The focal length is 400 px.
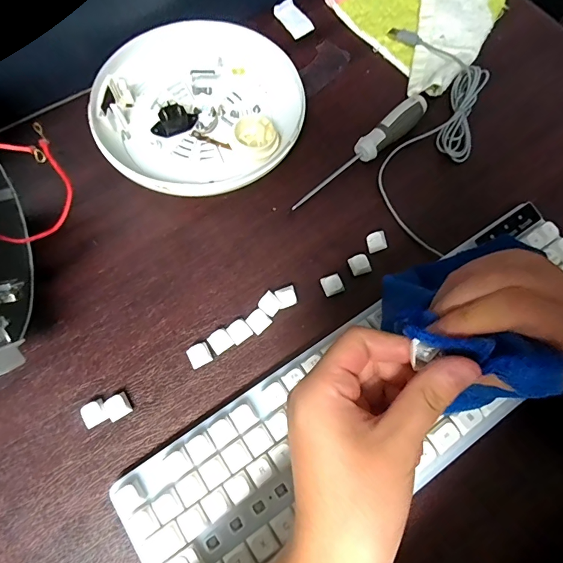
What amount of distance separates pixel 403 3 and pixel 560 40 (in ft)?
0.620

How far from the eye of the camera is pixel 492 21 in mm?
461

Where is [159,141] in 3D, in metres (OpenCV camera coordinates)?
(-0.122, -0.140, 0.396)

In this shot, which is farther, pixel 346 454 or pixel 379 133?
pixel 379 133

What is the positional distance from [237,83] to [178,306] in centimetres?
25.7

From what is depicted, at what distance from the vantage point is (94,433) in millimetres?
311

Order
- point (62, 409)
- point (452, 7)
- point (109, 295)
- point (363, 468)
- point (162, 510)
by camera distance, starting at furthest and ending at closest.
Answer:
point (452, 7), point (109, 295), point (62, 409), point (162, 510), point (363, 468)

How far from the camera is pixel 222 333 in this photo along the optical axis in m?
0.334

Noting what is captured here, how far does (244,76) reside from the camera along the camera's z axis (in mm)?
437

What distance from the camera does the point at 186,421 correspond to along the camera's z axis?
0.316 metres

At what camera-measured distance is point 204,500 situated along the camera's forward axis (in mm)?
278

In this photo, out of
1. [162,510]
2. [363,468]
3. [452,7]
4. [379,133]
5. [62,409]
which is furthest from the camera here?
[452,7]

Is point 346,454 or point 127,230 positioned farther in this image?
point 127,230

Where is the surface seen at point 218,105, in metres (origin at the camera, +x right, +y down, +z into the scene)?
(-0.066, -0.185, 0.415)

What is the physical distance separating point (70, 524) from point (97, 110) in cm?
35.8

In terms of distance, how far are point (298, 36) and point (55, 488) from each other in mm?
514

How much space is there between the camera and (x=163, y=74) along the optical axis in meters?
0.423

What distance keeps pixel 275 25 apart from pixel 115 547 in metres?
0.543

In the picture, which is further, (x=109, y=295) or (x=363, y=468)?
(x=109, y=295)

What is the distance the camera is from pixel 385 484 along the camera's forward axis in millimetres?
170

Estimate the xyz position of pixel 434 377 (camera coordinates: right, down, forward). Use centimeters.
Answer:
(6.8, 4.2, 17.5)

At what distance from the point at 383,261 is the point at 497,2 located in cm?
37.4

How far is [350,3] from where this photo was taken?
47.6 centimetres
